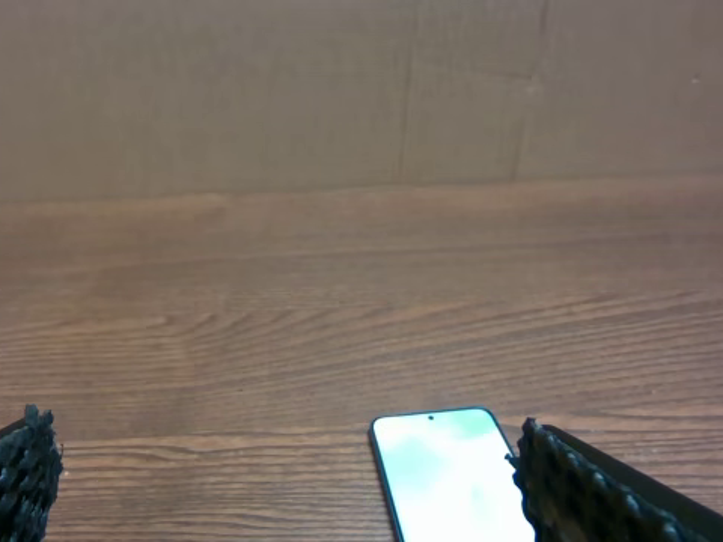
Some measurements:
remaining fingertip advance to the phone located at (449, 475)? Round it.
12 centimetres or so.
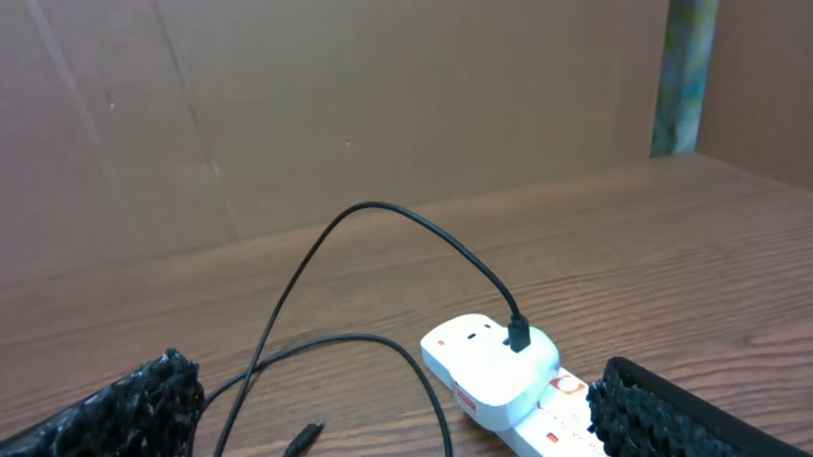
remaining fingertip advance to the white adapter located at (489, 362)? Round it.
13 centimetres or so.
